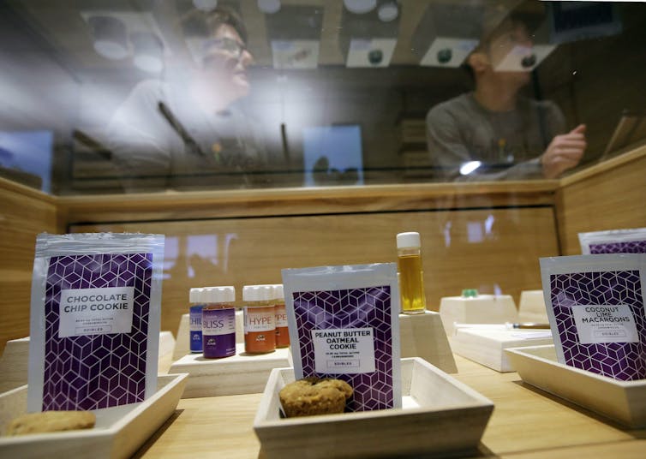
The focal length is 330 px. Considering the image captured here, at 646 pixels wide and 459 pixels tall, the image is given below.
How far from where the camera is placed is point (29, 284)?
0.70 metres

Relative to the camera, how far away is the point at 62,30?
55.6 inches

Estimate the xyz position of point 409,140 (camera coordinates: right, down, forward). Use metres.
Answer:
(0.66, -0.68, 2.54)

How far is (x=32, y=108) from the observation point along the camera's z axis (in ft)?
4.55

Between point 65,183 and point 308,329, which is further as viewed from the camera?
point 65,183

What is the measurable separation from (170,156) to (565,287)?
2.11 metres

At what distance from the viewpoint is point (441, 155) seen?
1.61 metres

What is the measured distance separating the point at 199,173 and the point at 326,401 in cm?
199

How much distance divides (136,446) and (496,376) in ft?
1.90

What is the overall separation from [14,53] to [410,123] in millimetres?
2258

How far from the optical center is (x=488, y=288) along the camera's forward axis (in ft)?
3.37

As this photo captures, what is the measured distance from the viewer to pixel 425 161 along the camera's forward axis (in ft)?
6.65

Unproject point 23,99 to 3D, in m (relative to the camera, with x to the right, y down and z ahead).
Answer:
(-1.07, -0.46, 1.19)

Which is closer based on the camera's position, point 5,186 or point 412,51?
point 5,186

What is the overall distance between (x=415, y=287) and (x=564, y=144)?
2.73 ft

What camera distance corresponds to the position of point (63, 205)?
89cm

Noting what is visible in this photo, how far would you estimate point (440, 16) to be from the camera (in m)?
1.24

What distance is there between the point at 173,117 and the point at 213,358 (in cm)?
190

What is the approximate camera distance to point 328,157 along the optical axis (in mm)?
2631

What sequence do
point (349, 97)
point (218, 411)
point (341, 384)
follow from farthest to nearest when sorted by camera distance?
point (349, 97) → point (218, 411) → point (341, 384)

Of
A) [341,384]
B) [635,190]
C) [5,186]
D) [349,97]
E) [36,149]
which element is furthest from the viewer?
[349,97]

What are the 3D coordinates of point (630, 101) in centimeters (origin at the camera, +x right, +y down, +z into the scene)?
(86, -36, 93)

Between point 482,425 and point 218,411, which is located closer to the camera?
point 482,425
